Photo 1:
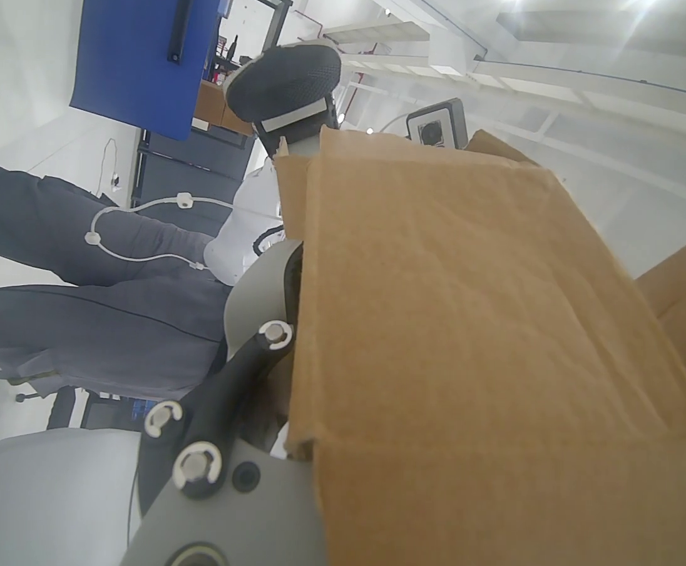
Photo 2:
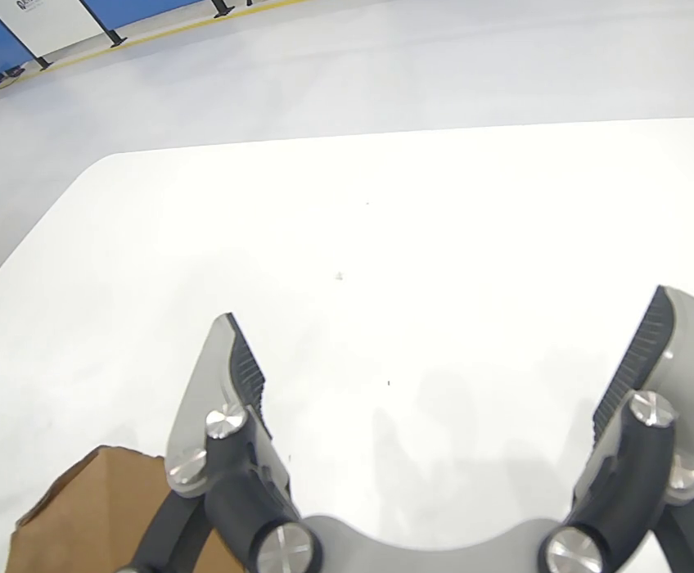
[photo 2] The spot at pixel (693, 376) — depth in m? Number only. 0.062
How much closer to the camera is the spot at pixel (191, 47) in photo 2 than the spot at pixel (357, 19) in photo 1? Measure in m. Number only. 2.848
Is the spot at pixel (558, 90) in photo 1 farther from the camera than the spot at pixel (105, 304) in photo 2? Yes.
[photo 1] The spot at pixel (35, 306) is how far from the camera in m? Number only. 0.492
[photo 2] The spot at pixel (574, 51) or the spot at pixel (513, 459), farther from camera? spot at pixel (574, 51)
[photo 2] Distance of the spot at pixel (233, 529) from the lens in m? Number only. 0.075
